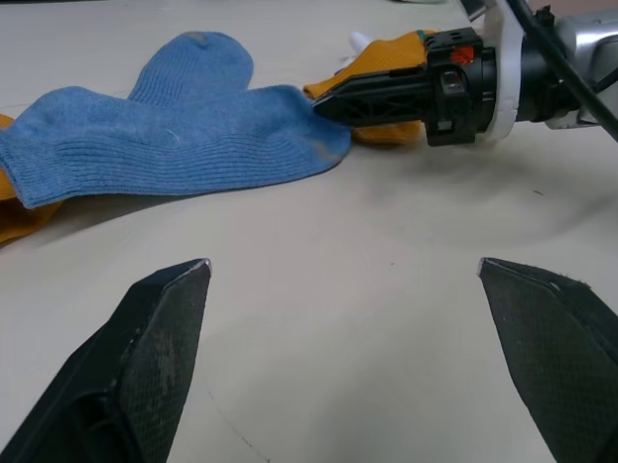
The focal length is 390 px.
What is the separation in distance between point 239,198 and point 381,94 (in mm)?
104

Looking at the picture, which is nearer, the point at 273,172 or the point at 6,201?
the point at 6,201

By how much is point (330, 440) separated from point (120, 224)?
0.151m

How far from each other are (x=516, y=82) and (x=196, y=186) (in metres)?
0.182

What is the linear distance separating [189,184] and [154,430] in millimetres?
174

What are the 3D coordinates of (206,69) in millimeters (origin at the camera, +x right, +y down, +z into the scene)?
(-82, -130, 315)

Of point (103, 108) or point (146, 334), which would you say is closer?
point (146, 334)

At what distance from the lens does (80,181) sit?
0.594 feet

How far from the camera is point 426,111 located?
22.7 centimetres

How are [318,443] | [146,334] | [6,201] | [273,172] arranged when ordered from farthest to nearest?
[273,172]
[6,201]
[318,443]
[146,334]

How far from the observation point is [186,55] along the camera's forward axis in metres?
0.316

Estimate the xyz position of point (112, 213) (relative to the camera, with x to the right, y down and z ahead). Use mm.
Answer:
(-107, -10, 213)

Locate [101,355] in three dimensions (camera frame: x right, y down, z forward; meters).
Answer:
(-0.032, 0.019, 0.060)

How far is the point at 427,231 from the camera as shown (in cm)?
23.8

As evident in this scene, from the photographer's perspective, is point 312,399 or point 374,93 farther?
point 374,93

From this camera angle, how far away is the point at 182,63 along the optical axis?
0.309 metres

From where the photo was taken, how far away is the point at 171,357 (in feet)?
0.244

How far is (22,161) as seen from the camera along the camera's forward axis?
0.169 metres

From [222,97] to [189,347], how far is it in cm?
22.2

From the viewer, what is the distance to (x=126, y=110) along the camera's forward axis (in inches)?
8.89

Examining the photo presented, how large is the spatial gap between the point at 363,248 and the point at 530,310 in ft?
0.475

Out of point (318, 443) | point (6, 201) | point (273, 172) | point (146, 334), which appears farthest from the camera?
point (273, 172)

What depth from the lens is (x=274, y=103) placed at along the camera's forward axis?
266 mm
